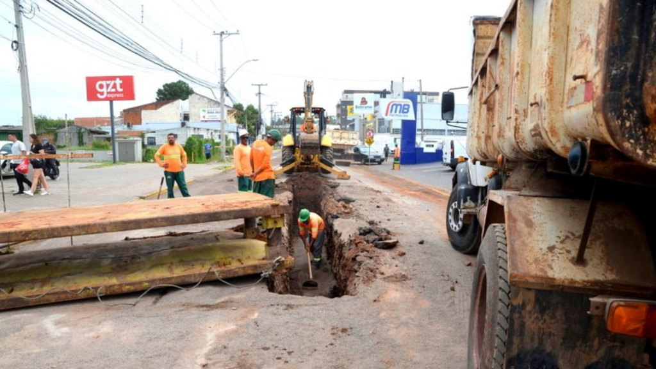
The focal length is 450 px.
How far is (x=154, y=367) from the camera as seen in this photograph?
316cm

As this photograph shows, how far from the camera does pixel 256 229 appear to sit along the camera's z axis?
20.2 feet

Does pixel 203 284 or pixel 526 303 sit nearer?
pixel 526 303

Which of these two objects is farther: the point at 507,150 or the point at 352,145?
the point at 352,145

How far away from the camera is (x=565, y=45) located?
2.00 meters

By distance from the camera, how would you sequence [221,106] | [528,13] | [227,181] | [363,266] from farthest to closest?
[221,106] → [227,181] → [363,266] → [528,13]

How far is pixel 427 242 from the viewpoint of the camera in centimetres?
685

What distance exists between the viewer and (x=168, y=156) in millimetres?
8992

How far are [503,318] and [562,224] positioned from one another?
1.88ft

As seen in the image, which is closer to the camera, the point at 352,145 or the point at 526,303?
the point at 526,303

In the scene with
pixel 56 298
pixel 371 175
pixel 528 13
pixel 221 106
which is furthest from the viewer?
pixel 221 106

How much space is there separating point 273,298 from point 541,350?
2890mm

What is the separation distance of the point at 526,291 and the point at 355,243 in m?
4.91

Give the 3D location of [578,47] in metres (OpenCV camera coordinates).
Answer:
(1.02, -0.56, 1.82)

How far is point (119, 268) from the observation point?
4.89 meters

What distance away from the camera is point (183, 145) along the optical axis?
113 feet

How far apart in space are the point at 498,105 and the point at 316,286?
508 cm

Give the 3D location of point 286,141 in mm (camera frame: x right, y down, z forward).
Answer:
(-1628, -1704, 17562)

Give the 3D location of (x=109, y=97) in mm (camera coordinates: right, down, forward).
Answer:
(-16949, -6775, 34531)

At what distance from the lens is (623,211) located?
2.20 m

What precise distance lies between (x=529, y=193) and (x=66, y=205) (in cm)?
1012

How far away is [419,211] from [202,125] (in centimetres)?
4906

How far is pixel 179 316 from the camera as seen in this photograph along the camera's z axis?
4.03 metres
